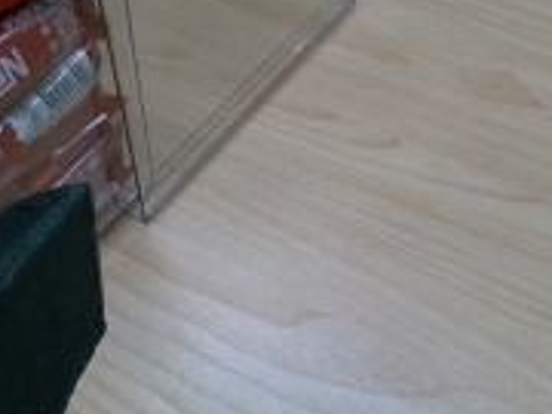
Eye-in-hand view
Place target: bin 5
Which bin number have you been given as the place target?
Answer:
The place target is bin 5.
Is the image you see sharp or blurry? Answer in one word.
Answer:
Blurry
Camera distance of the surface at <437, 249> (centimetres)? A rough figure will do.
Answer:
26 cm
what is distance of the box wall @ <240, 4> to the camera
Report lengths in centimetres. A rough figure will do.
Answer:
26 cm
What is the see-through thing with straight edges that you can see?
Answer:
It is a clear plastic panel that looks like the wall of a box.
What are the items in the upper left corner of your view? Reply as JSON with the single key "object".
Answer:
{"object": "red packets"}
